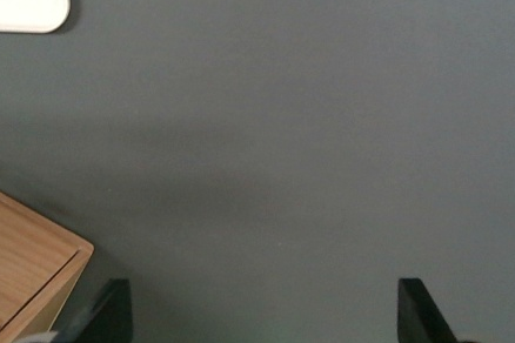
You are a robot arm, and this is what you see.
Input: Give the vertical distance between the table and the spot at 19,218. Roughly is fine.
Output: 3 centimetres
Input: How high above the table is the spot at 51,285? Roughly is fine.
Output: 9 centimetres
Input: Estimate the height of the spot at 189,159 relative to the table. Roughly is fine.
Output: 0 centimetres
